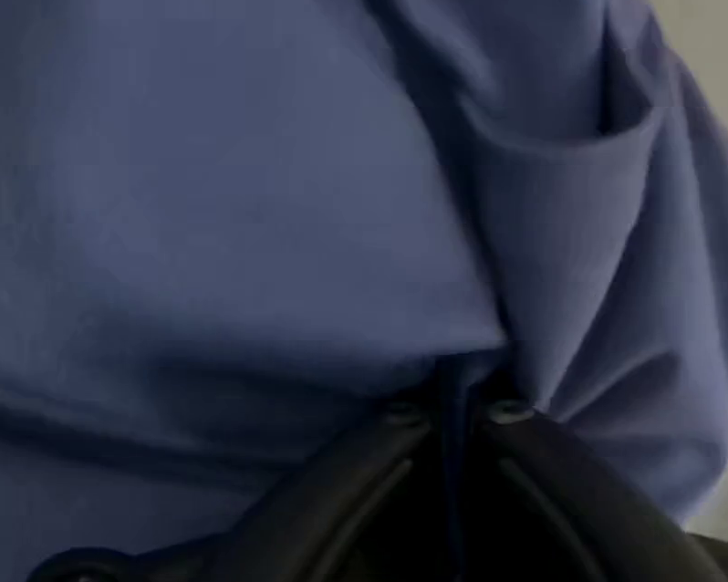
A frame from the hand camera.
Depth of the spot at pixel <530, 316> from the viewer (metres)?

0.093 metres

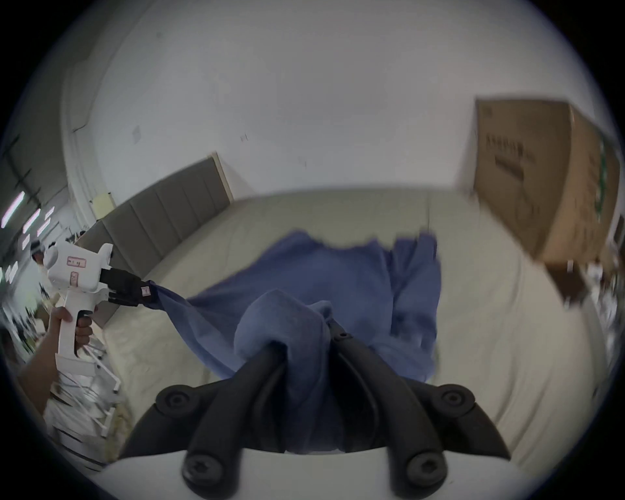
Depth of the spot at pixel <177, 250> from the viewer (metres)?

0.758 metres

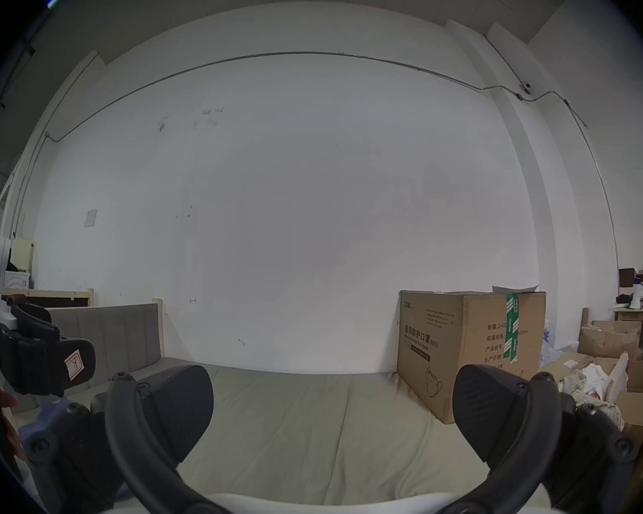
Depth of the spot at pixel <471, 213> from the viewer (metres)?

1.294 metres

